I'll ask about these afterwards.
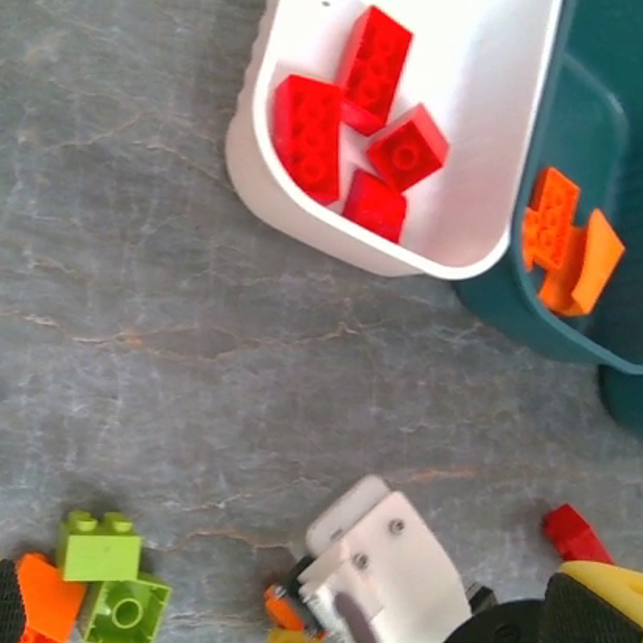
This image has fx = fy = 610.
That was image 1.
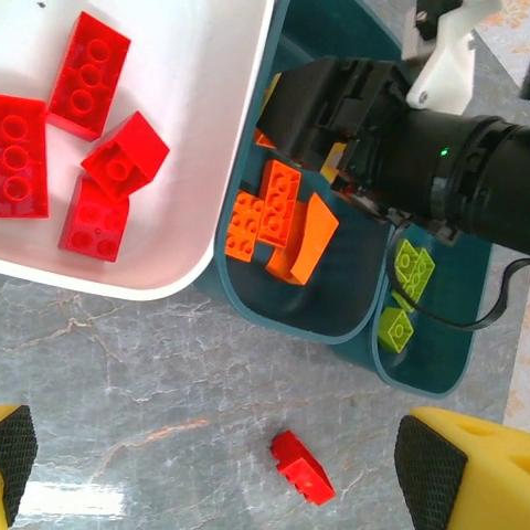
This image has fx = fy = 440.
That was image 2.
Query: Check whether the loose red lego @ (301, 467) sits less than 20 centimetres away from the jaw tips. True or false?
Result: false
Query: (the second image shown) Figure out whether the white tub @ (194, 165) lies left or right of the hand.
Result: left
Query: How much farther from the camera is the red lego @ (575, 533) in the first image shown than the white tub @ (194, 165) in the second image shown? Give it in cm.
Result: 11.8 centimetres
